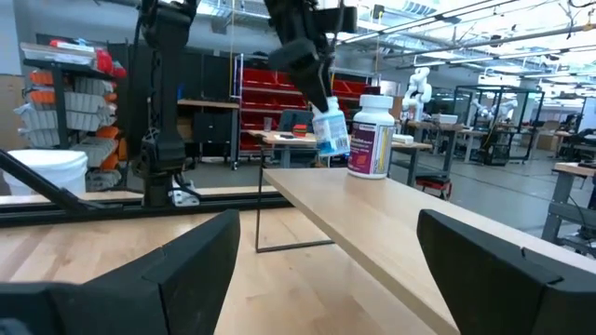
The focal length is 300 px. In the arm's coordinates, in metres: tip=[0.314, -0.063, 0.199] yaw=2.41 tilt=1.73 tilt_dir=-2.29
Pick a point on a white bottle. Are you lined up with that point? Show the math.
White bottle: pixel (373, 126)
Spot straight below the gripper: below the picture
Gap right in the picture ≈ 0.102 m
Gap up in the picture ≈ 0.366 m
Picture right, in the arm's axes = (cos(yaw), sin(yaw)) = (cos(2.41), sin(2.41)) = (-0.744, 0.668)
Picture up, in the arm's axes = (-sin(yaw), cos(yaw)) = (-0.668, -0.744)
Move = gap right × picture right + gap up × picture up = 0.102 × (-0.744, 0.668) + 0.366 × (-0.668, -0.744) = (-0.320, -0.204) m
Target = tip + move = (0.314, -0.063) + (-0.320, -0.204) = (-0.006, -0.267) m
Distance to move = √((-0.320)² + (-0.204)²) = 0.379 m
Lined up (within 0.02 m)? 0.379 ≥ 0.02, so no
